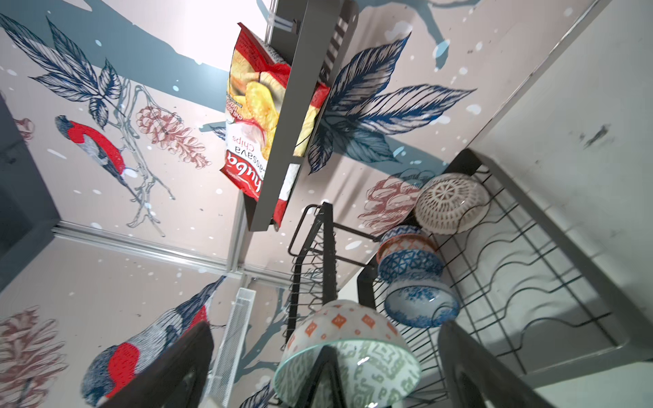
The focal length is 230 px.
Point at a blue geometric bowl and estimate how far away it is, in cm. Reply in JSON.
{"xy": [406, 259], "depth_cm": 40.0}
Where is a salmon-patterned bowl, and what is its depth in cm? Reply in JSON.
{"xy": [377, 361], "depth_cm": 22.8}
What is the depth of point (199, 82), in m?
0.454
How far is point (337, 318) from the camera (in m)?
0.171
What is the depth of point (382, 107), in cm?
47.0
